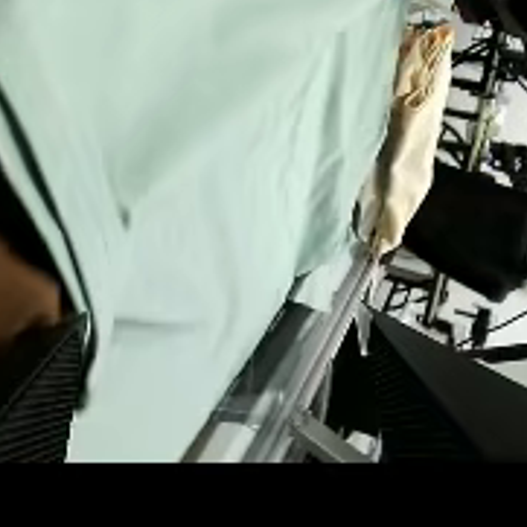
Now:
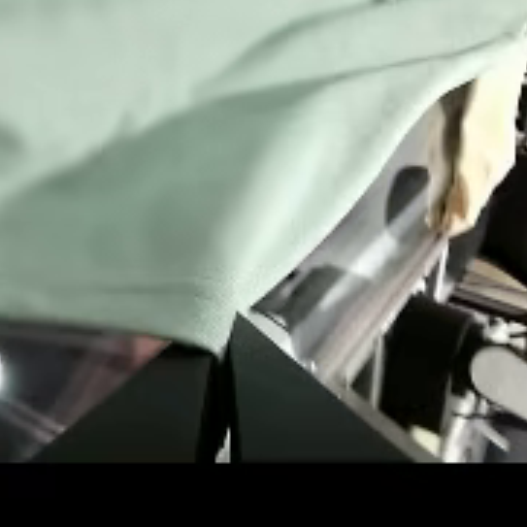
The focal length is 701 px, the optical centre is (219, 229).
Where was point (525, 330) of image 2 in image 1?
[426, 295]
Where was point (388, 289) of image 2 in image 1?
[334, 319]
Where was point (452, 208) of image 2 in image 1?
[381, 233]
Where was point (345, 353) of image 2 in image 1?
[303, 386]
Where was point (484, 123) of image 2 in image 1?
[410, 164]
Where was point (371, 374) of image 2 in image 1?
[322, 396]
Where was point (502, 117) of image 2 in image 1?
[424, 157]
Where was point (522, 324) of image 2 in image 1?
[424, 289]
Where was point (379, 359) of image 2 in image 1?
[329, 383]
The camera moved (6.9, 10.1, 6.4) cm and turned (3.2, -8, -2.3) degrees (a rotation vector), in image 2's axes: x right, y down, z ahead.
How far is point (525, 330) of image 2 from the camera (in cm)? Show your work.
In image 1: (426, 295)
Lens distortion: small
Without the rotation = (426, 295) rotated by (-3.2, 8, 2.3) degrees = (536, 350)
Parallax in y = 350 − 330 = 20 px
Pixels from centre = 350 − 229 = 121 px
Depth = (focal length × move down − pixels from centre × move ahead) / parallax = (701 × 10.1 − 121 × 6.4) / 20 = (7080.1 − 774.4) / 20 = 6305.7 / 20 = 315.3 cm
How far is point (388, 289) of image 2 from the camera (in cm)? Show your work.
In image 1: (334, 319)
Lens distortion: small
Without the rotation = (334, 319) rotated by (-3.2, 8, 2.3) degrees = (434, 370)
Parallax in y = 370 − 289 = 81 px
Pixels from centre = 370 − 229 = 141 px
Depth = (focal length × move down − pixels from centre × move ahead) / parallax = (701 × 10.1 − 141 × 6.4) / 81 = (7080.1 − 902.4) / 81 = 6177.7 / 81 = 76.3 cm
